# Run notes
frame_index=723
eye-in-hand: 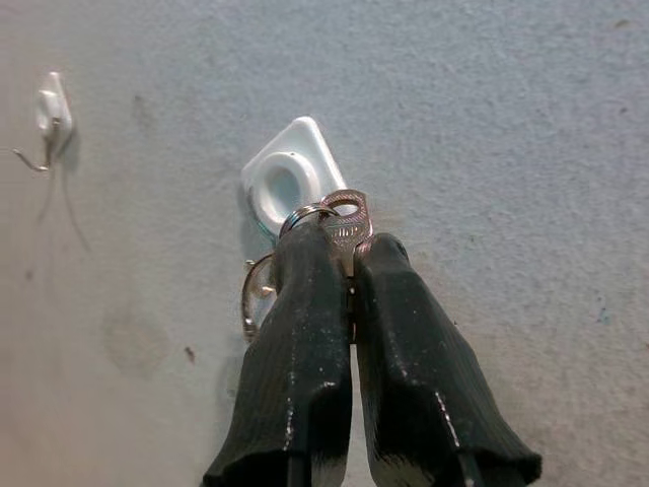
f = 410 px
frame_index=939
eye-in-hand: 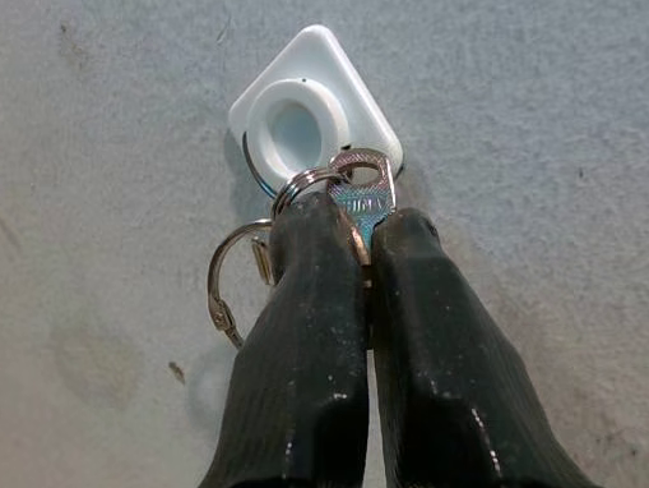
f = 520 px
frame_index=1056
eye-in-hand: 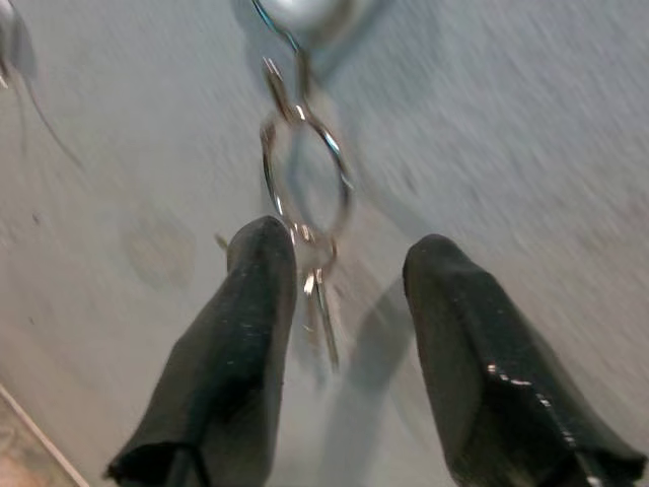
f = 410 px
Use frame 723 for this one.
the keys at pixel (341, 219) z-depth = 5.0 inches
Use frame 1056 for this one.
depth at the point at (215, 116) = 6.0 inches
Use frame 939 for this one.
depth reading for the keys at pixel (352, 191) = 4.9 inches
